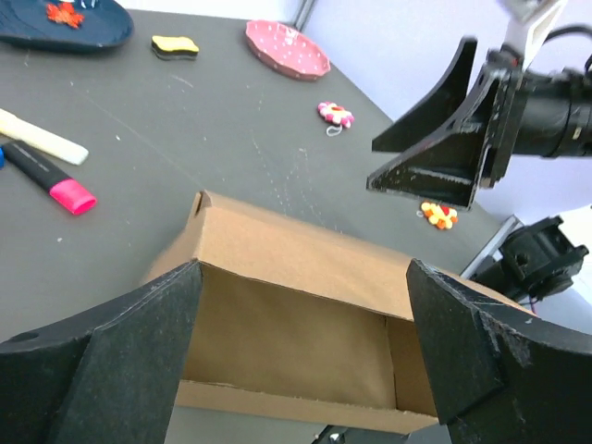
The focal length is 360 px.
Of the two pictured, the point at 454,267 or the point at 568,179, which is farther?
the point at 568,179

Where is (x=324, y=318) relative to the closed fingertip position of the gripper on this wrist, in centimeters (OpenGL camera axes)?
(2.5, -8.8, -25.6)

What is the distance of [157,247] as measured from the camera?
0.37 m

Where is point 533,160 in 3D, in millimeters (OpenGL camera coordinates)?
(463, 124, -712)

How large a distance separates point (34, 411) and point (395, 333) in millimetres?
408

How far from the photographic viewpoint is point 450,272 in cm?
56.6

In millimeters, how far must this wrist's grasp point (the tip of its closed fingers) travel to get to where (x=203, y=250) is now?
47

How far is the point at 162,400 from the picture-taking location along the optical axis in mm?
110

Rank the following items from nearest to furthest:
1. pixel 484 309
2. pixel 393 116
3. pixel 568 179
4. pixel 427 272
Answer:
pixel 484 309, pixel 427 272, pixel 568 179, pixel 393 116

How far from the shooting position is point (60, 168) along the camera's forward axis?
0.38 m

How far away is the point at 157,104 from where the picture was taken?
1.671 feet

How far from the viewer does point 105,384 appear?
0.261 ft

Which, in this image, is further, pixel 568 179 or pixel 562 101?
pixel 568 179

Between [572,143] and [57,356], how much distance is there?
0.32 m

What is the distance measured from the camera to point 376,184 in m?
0.29

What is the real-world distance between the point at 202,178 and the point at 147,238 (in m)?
0.12

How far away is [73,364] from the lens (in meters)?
0.07

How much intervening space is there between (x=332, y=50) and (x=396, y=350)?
0.78m

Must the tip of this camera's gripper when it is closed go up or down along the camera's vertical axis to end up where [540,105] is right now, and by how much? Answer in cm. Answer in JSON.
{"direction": "up", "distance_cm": 10.0}

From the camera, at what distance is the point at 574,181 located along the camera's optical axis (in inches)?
26.62

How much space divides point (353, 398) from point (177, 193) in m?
0.30

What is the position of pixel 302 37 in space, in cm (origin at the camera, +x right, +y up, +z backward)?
(0.5, 43.1, -83.6)

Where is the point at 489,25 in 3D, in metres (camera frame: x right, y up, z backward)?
(0.360, 0.376, -0.681)

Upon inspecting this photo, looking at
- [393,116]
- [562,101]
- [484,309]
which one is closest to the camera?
[484,309]

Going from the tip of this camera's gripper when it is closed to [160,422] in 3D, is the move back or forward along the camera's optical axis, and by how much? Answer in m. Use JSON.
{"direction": "back", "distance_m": 0.040}

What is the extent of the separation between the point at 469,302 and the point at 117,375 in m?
0.09
